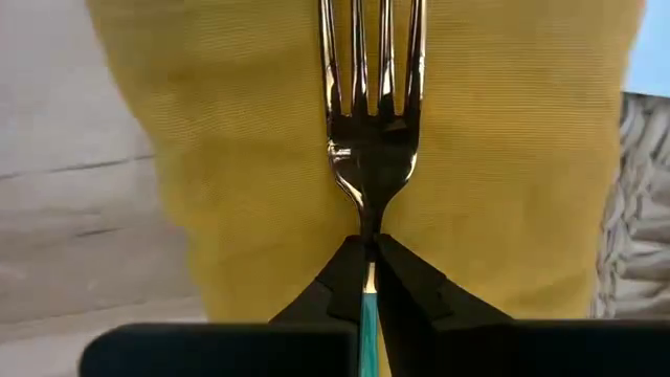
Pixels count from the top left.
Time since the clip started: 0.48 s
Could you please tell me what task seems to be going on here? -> The gripper seems to be picking up or placing a fork.
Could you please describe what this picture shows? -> A shiny metal fork with a teal handle is between the black fingers of a gripper, over a mustard-yellow cloth, with a pale wood-look surface on the left and a grey textured material on the right.
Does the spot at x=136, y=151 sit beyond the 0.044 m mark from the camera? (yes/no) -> yes
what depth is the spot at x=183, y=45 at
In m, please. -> roughly 0.086 m
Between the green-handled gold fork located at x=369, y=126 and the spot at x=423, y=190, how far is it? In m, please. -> roughly 0.025 m
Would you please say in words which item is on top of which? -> The fork is over the yellow cloth.
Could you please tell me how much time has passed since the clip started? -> 0.48 seconds
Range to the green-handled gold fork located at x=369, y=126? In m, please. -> roughly 0.093 m
